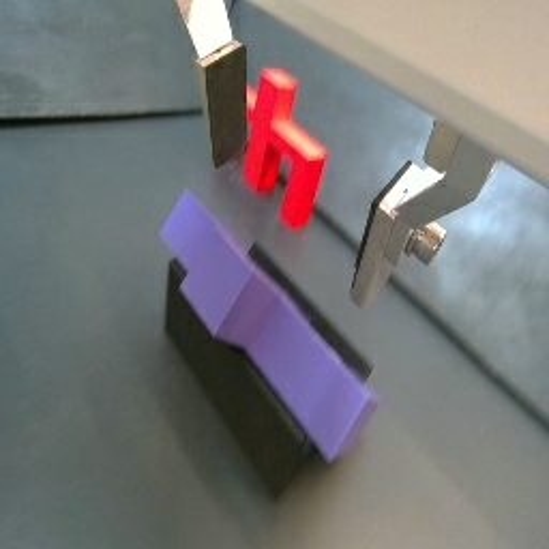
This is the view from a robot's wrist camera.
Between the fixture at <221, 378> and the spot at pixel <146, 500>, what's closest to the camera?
spot at pixel <146, 500>
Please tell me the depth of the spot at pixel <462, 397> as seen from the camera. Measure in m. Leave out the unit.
0.287
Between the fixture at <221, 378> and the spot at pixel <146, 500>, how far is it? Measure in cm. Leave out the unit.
6.2
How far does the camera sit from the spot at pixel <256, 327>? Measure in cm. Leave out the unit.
18.7
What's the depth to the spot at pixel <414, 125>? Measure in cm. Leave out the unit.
39.9
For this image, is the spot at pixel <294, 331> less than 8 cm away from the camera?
No
